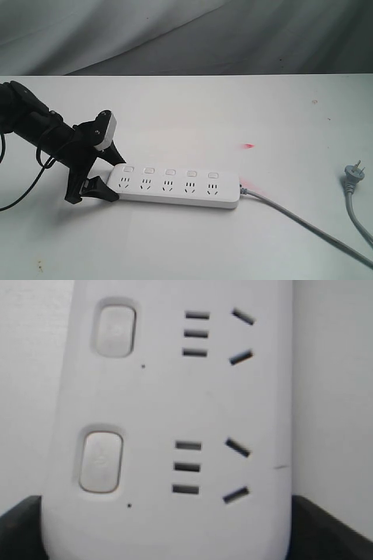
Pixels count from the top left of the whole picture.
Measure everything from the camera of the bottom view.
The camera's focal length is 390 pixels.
**Say how far the tool tip is from the strip located at column 164, row 406. A rough figure will do.**
About 4 cm straight-line.

